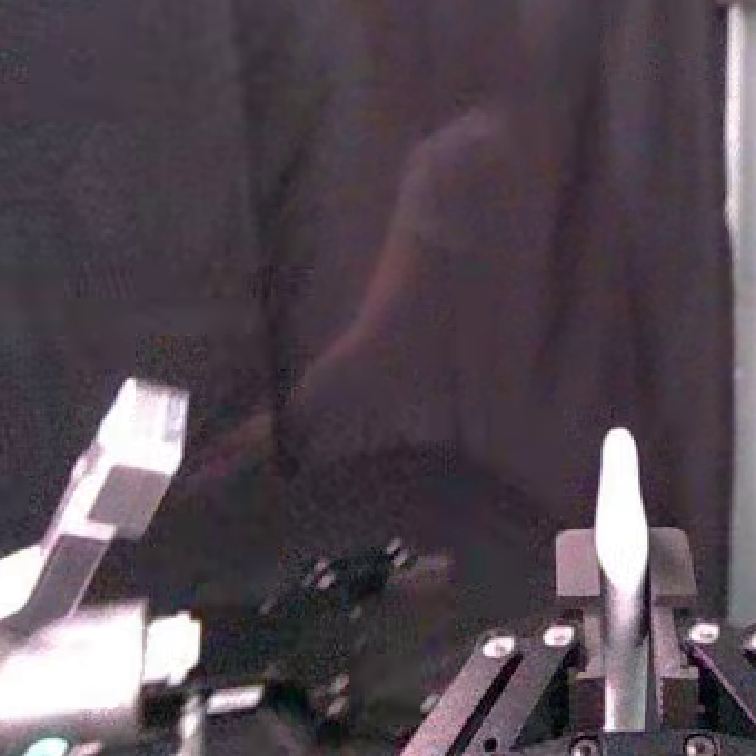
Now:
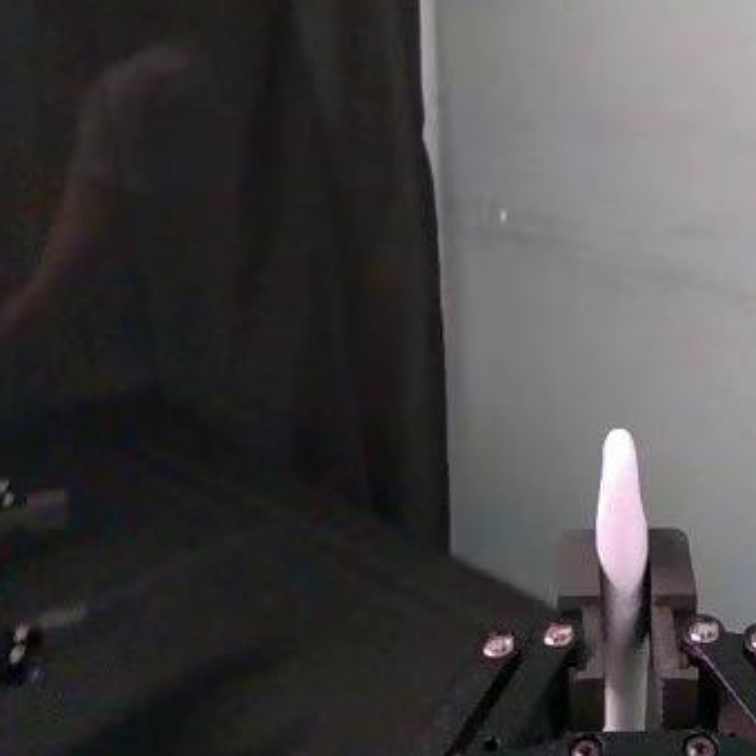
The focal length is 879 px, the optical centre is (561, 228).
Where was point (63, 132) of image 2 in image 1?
[397, 191]
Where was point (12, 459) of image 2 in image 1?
[337, 496]
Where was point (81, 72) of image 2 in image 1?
[416, 136]
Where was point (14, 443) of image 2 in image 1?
[337, 481]
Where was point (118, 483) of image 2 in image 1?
[436, 533]
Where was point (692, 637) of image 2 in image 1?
on the gripper
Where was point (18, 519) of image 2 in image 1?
[408, 579]
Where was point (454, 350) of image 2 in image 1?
[741, 424]
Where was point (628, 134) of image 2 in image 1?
out of view
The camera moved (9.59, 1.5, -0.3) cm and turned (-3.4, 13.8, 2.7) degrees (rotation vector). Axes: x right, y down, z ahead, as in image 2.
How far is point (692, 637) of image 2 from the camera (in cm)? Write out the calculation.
Match in image 1: it moves with the camera, so can't triangulate
Depth by eye ≈ 14.1 cm
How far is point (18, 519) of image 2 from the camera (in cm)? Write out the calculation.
Match in image 1: (408, 579)
Lens distortion: small
Corrected for the turn = (408, 579) rotated by (3.4, -13.8, -2.7) degrees = (199, 555)
Parallax in x = 199 − 18 = 181 px
Pixels from centre = 199 − 561 = -362 px
Depth = (focal length × move right − pixels from centre × move ahead) ÷ parallax = (879 × 9.59 − (-362) × (-0.3)) ÷ 181 = (8429.61 − 108.6) ÷ 181 = 8321.01 ÷ 181 = 46.0 cm
